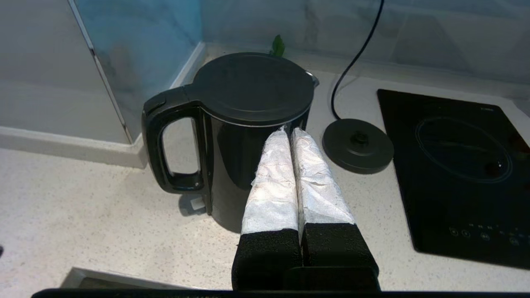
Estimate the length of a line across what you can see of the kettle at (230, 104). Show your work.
Real size ≈ 20.3 cm
Edges: (175, 193), (263, 53)
Size in pixels = √((263 - 175)² + (193 - 53)²) = 165 px
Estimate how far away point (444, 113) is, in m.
0.63
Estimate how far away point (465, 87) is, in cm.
70.0
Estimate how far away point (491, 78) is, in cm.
70.2
